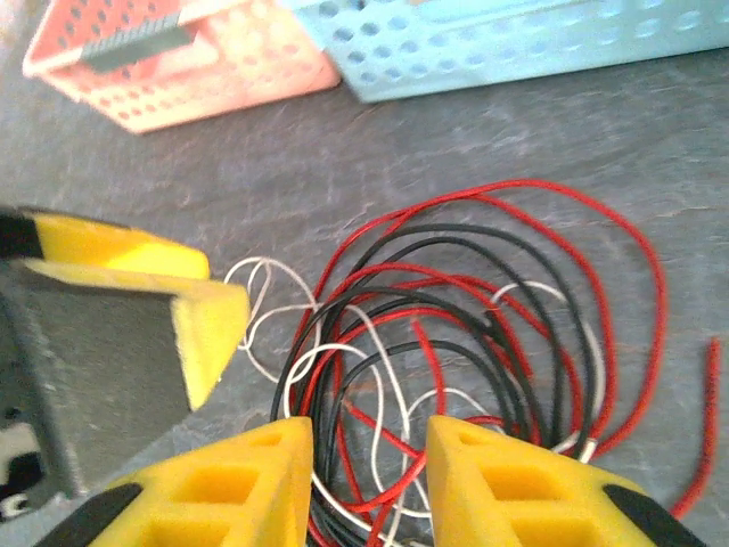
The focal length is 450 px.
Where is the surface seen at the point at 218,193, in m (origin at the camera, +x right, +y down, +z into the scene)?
(-0.101, -0.051, 0.297)

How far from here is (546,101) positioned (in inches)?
8.81

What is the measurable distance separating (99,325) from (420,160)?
180 millimetres

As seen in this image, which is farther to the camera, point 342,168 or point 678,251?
point 342,168

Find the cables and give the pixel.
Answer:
[456, 331]

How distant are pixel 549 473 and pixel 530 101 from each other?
8.10 inches

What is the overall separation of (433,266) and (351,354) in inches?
2.31

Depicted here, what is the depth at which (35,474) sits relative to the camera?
0.11 meters

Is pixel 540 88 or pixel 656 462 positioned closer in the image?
pixel 656 462

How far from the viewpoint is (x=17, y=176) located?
16.62 inches

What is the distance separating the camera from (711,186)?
0.590 feet

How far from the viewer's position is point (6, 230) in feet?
0.49

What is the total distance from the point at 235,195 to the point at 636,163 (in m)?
0.23

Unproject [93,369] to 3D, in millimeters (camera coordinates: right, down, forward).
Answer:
(-67, 24, 107)

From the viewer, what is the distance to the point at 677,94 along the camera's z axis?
199 millimetres

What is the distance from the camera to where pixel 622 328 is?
174 mm

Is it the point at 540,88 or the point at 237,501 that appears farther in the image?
the point at 540,88

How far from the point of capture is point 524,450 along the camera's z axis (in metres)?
0.07
